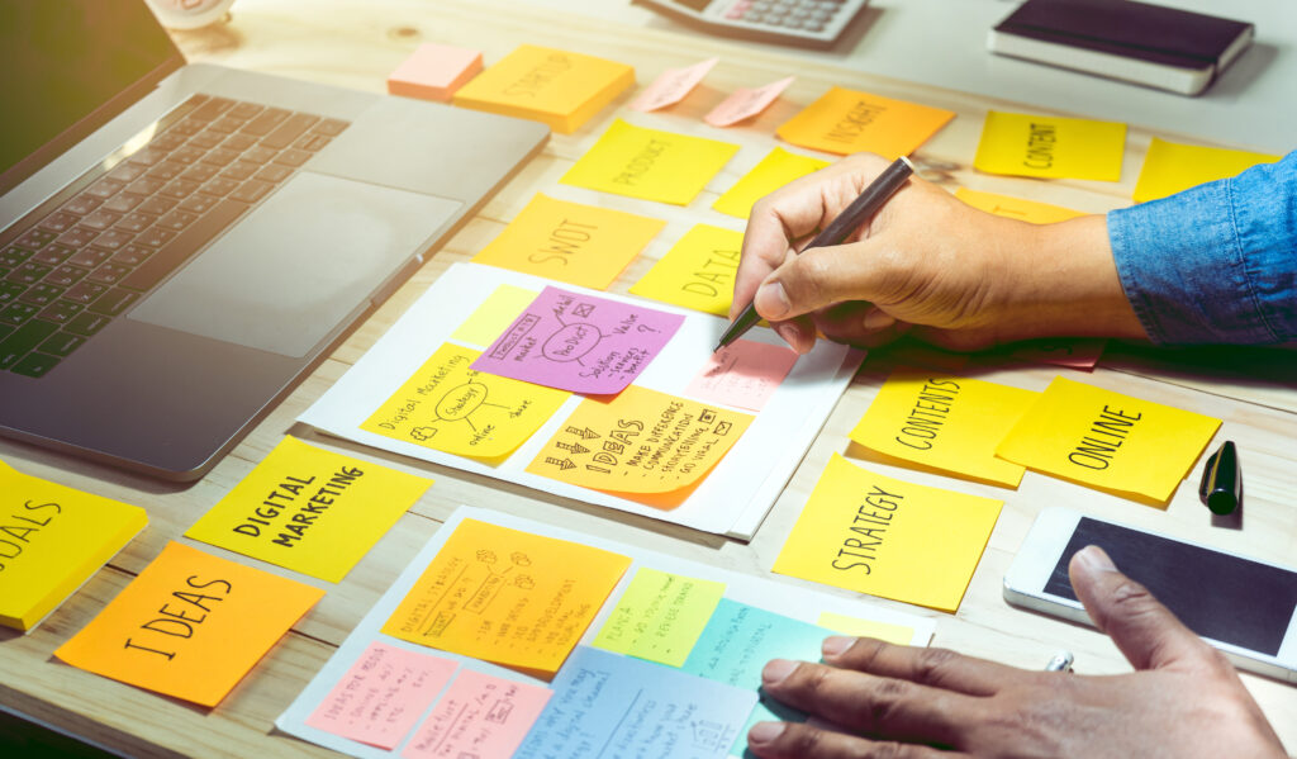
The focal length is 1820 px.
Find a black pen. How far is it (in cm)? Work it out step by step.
Location: (835, 231)
Edge pixels: (713, 350), (908, 161)
Apparent size = √((908 - 713)² + (350 - 161)²) = 272 px
Actual size ≈ 12.2 cm
Distance = focal length · actual size / apparent size = 1820 · 12.2 / 272 = 81.6 cm
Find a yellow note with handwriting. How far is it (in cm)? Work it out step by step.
Location: (507, 597)
Edge pixels: (388, 617), (618, 579)
Apparent size = √((618 - 388)² + (617 - 579)²) = 233 px
Actual size ≈ 9.1 cm
Distance = focal length · actual size / apparent size = 1820 · 9.1 / 233 = 71.1 cm
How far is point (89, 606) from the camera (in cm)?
72.7
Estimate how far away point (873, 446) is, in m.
0.760
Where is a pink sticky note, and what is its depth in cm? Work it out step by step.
Location: (579, 341)
Edge pixels: (473, 365), (678, 328)
Apparent size = √((678 - 473)² + (365 - 328)²) = 208 px
Actual size ≈ 9.5 cm
Distance = focal length · actual size / apparent size = 1820 · 9.5 / 208 = 83.1 cm
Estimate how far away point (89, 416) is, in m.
0.800
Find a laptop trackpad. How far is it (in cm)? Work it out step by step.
Location: (298, 264)
Edge pixels: (131, 318), (457, 202)
Apparent size = √((457 - 131)² + (318 - 202)²) = 346 px
Actual size ≈ 16.8 cm
Distance = focal length · actual size / apparent size = 1820 · 16.8 / 346 = 88.4 cm
